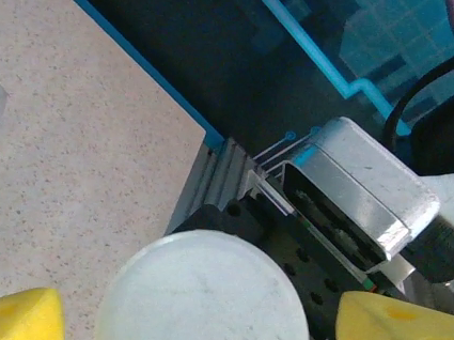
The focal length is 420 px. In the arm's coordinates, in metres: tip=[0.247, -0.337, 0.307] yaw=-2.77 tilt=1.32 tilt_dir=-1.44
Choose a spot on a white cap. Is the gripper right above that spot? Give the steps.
White cap: pixel (204, 326)
Where the gripper would land: (198, 312)
Offset right in the image ≈ -0.007 m
Offset up in the image ≈ -0.008 m
Image right, in the arm's axes = (cos(yaw), sin(yaw)) = (cos(-2.77), sin(-2.77)) = (-0.932, -0.363)
Image up, in the arm's axes = (-sin(yaw), cos(yaw)) = (0.363, -0.932)
Move = offset right × image right + offset up × image up = -0.007 × (-0.932, -0.363) + (-0.008) × (0.363, -0.932) = (0.004, 0.010) m
Target = tip + move = (0.247, -0.337) + (0.004, 0.010) = (0.251, -0.327) m
Distance to move = √(0.004² + 0.010²) = 0.011 m
Lined up (within 0.02 m)? 0.011 < 0.02, so yes
